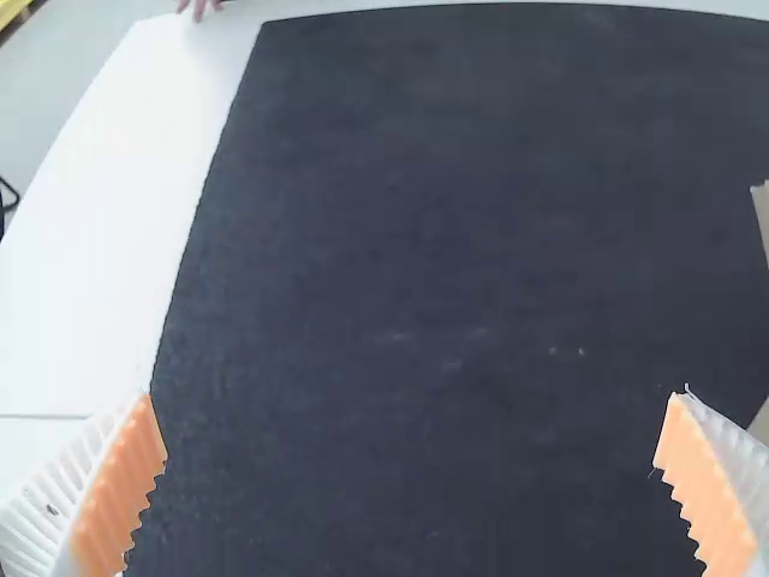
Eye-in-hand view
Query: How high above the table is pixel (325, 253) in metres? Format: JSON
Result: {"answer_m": 0.000}
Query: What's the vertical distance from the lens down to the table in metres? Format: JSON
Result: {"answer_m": 0.366}
